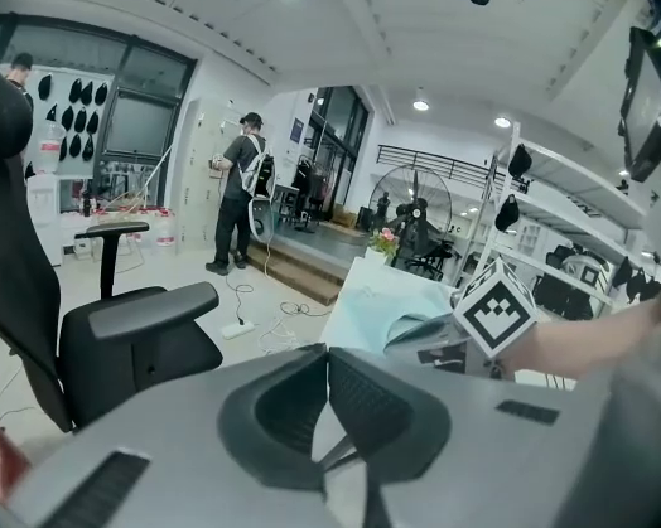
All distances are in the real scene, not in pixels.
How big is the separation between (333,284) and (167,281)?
66.00 inches

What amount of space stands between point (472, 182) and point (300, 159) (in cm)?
613.6

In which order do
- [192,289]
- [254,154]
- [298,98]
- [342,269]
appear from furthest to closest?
1. [298,98]
2. [342,269]
3. [254,154]
4. [192,289]

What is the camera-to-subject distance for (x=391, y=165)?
6.907 meters

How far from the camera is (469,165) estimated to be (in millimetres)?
5564

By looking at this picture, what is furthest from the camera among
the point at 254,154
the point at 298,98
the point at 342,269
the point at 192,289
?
the point at 298,98

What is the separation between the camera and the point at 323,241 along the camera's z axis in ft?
10.652

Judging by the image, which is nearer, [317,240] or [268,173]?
[268,173]

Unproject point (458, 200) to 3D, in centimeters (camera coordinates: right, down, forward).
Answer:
(465.9, -225.2, 598.1)

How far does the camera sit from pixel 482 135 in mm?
4955

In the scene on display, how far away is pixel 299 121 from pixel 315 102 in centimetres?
119.5

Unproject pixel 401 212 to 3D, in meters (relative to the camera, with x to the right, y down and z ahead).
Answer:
(0.595, -0.428, 1.501)

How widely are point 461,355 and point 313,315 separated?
1.526m

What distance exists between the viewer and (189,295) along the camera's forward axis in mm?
310

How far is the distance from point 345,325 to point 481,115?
7968 mm

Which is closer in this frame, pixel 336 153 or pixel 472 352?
pixel 472 352

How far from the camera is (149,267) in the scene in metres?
1.468

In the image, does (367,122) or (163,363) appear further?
(367,122)

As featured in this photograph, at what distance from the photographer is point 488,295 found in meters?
0.159

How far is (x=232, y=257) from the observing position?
2.257 m

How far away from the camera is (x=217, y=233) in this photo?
1.796 meters

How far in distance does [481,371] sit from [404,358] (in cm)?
9.7

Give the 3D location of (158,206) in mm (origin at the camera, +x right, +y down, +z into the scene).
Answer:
(-2390, -789, 2022)
